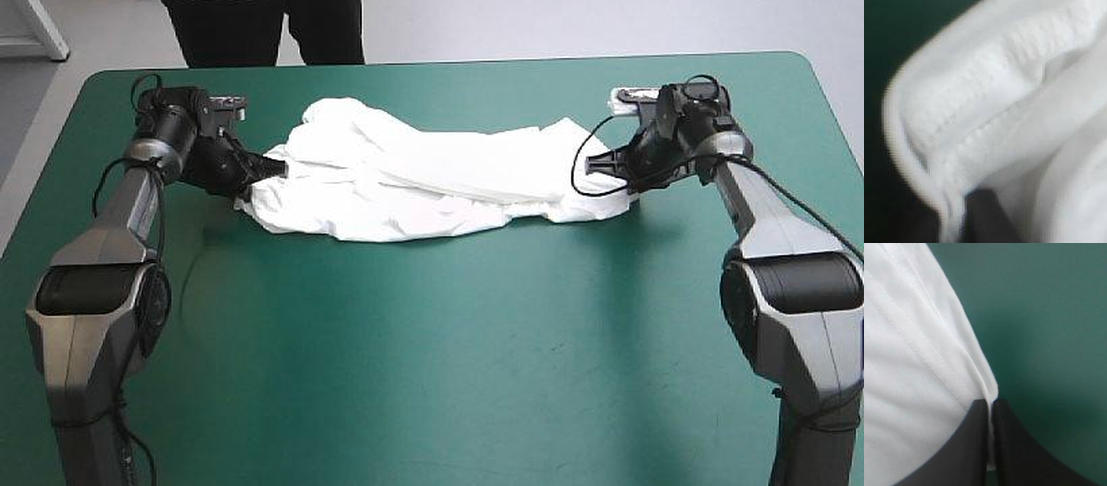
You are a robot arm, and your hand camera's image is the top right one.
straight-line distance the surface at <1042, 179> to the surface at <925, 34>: 3.8 cm
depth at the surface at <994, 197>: 11.3 cm
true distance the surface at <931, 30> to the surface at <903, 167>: 2.9 cm
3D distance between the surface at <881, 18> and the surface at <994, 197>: 4.5 cm
